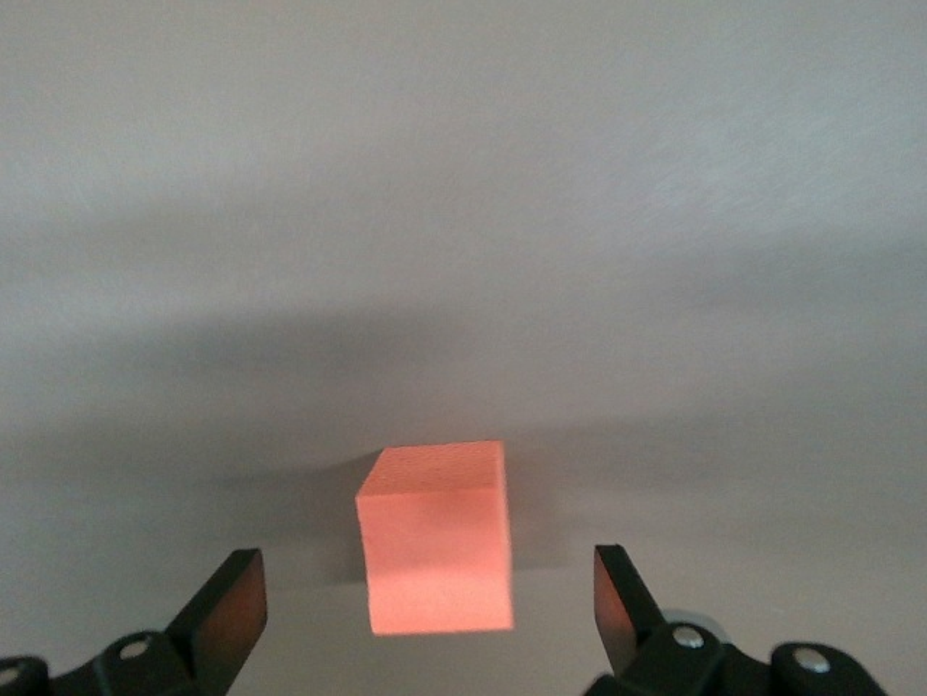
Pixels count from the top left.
Q: Let me know the depth of the small soft orange foam cube. Round it. Write numbers in words.
A: eight inches
